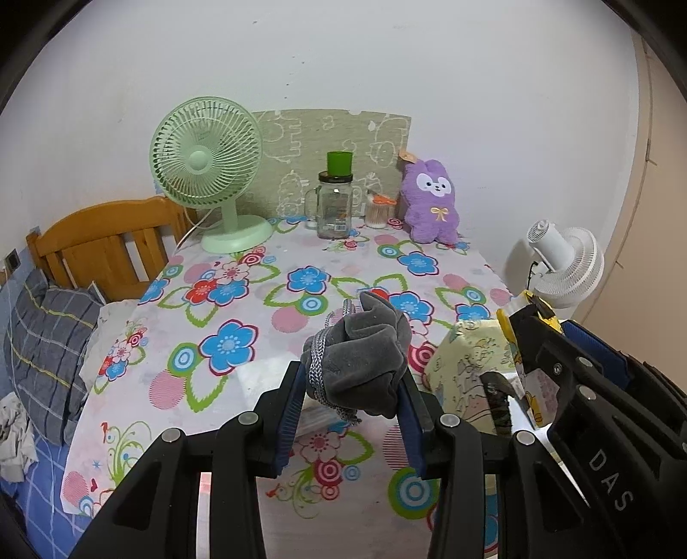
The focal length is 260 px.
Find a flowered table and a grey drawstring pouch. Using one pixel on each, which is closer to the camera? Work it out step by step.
Flowered table: pixel (241, 301), depth ≈ 39.6 cm
Grey drawstring pouch: pixel (365, 357), depth ≈ 10.3 cm
Comparison: 10.3 < 39.6
Closer: grey drawstring pouch
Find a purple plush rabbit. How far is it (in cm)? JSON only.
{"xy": [432, 207], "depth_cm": 54.8}
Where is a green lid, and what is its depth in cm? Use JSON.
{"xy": [340, 165], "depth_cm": 47.4}
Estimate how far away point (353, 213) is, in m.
0.673
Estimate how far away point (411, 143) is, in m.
0.567
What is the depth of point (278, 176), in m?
0.596
